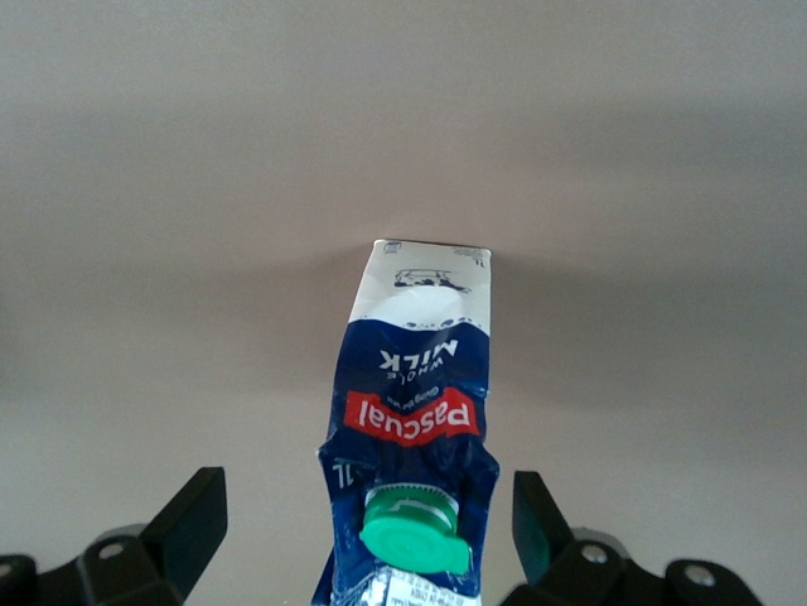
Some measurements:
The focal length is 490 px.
end effector tip to the green cap at <410, 518> distance - 2 centimetres
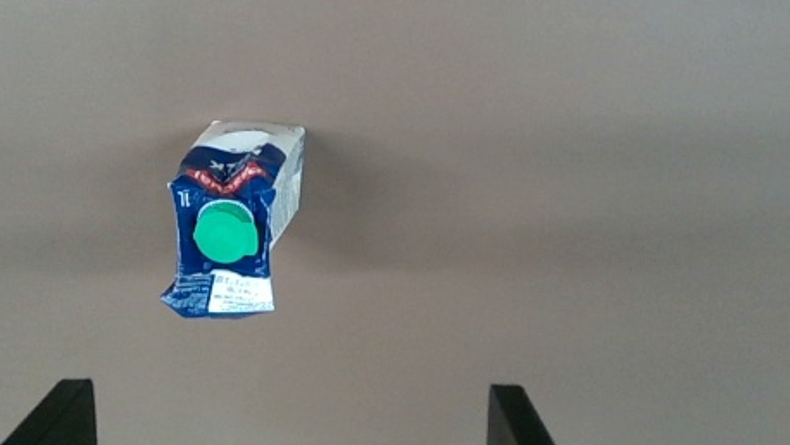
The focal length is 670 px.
end effector tip to the green cap at <225, 233> distance - 20 centimetres
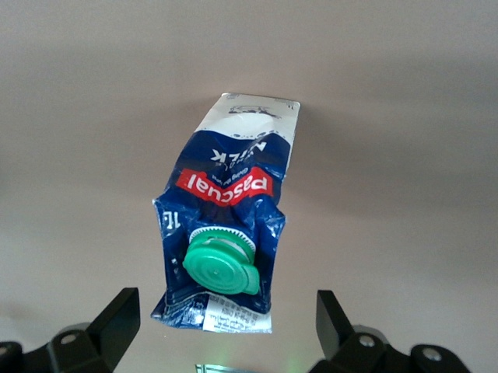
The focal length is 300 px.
end effector tip to the green cap at <219, 260> distance - 5 centimetres
